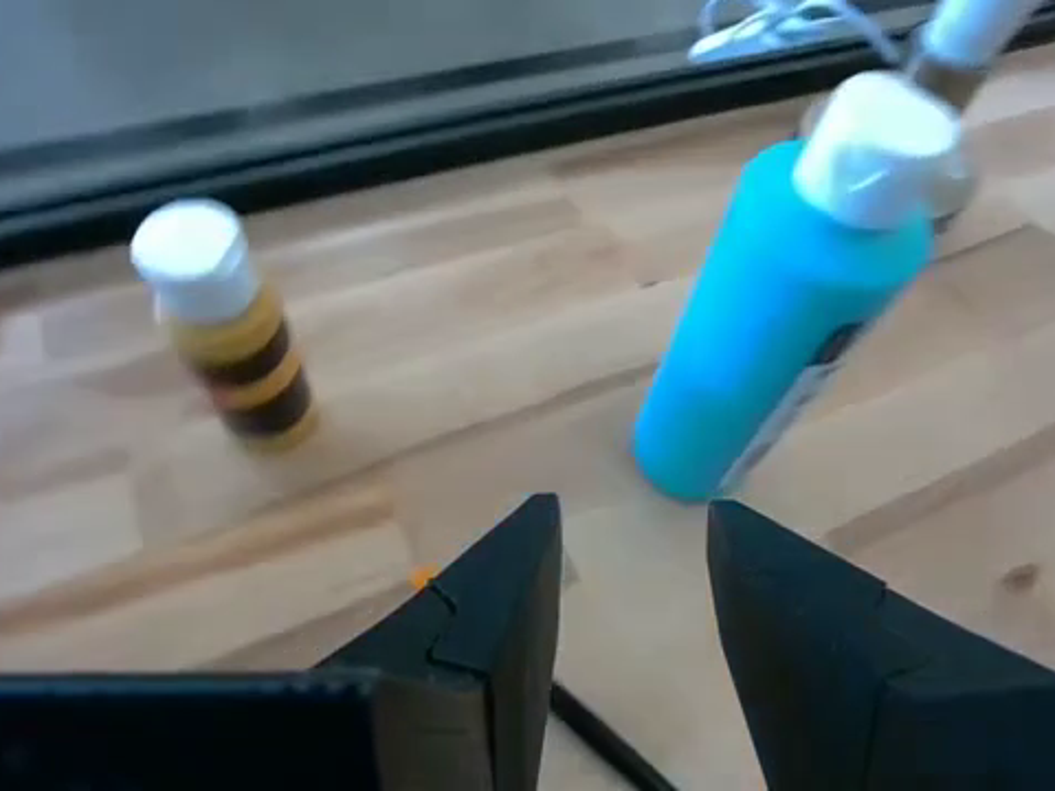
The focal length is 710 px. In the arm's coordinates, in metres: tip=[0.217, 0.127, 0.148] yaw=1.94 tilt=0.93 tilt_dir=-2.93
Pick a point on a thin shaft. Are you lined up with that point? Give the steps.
Thin shaft: at (598, 737)
Spot straight below the gripper: (514, 700)
Gap right in the picture ≈ 0.027 m
Gap up in the picture ≈ -0.010 m
Picture right, in the arm's axes = (cos(yaw), sin(yaw)) = (cos(1.94), sin(1.94)) = (-0.361, 0.933)
Picture up, in the arm's axes = (-sin(yaw), cos(yaw)) = (-0.933, -0.361)
Move = gap right × picture right + gap up × picture up = 0.027 × (-0.361, 0.933) + (-0.010) × (-0.933, -0.361) = (0.000, 0.029) m
Target = tip + move = (0.217, 0.127) + (0.000, 0.029) = (0.217, 0.156) m
Distance to move = √(0.000² + 0.029²) = 0.029 m
Lined up (within 0.02 m)? 0.029 ≥ 0.02, so no
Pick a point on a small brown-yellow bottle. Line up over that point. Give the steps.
Small brown-yellow bottle: at (225, 330)
Spot straight below the gripper: (514, 700)
Gap right in the picture ≈ -0.095 m
Gap up in the picture ≈ 0.083 m
Picture right, in the arm's axes = (cos(yaw), sin(yaw)) = (cos(1.94), sin(1.94)) = (-0.361, 0.933)
Picture up, in the arm's axes = (-sin(yaw), cos(yaw)) = (-0.933, -0.361)
Move = gap right × picture right + gap up × picture up = -0.095 × (-0.361, 0.933) + 0.083 × (-0.933, -0.361) = (-0.043, -0.119) m
Target = tip + move = (0.217, 0.127) + (-0.043, -0.119) = (0.174, 0.008) m
Distance to move = √((-0.043)² + (-0.119)²) = 0.127 m
Lined up before moving (within 0.02 m)? 0.127 ≥ 0.02, so no
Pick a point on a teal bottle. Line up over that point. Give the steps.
Teal bottle: at (785, 308)
Spot straight below the gripper: (514, 700)
Gap right in the picture ≈ 0.047 m
Gap up in the picture ≈ 0.069 m
Picture right, in the arm's axes = (cos(yaw), sin(yaw)) = (cos(1.94), sin(1.94)) = (-0.361, 0.933)
Picture up, in the arm's axes = (-sin(yaw), cos(yaw)) = (-0.933, -0.361)
Move = gap right × picture right + gap up × picture up = 0.047 × (-0.361, 0.933) + 0.069 × (-0.933, -0.361) = (-0.081, 0.019) m
Target = tip + move = (0.217, 0.127) + (-0.081, 0.019) = (0.136, 0.146) m
Distance to move = √((-0.081)² + 0.019²) = 0.083 m
Lined up before moving (within 0.02 m)? 0.083 ≥ 0.02, so no
